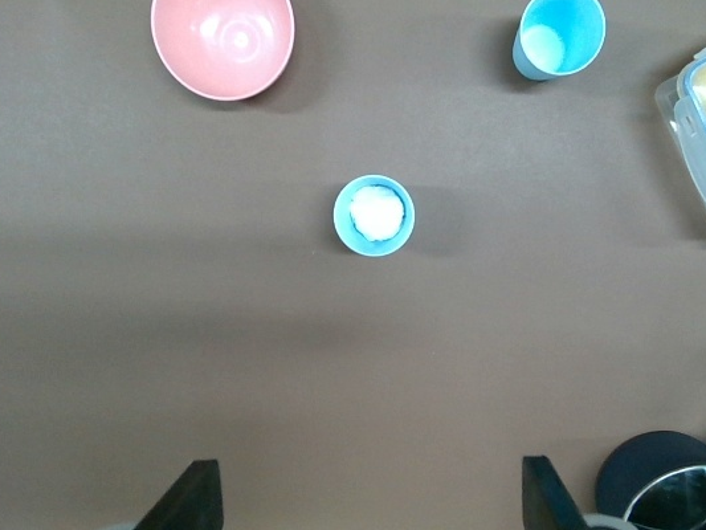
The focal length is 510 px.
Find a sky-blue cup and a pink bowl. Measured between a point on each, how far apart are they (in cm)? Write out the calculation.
Sky-blue cup: at (560, 31), depth ≈ 51.5 cm
Pink bowl: at (223, 20), depth ≈ 51.3 cm
Difference across the image ≈ 34.1 cm
Depth difference = 51.5 - 51.3 = 0.2 cm
Total distance = sqrt(difference across the image^2 + depth difference^2) = sqrt(34.1^2 + 0.2^2) = 34.1 cm
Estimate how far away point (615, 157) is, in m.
0.547
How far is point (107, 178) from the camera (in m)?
0.553
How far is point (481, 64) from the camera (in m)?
0.529
